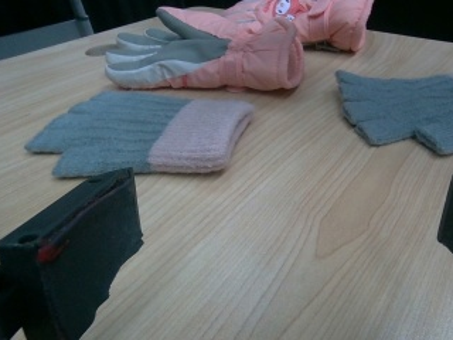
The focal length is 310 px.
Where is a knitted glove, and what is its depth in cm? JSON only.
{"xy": [149, 132], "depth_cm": 22.5}
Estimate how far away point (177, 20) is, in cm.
31.5
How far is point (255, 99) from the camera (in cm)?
27.9
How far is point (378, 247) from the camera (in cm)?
15.2
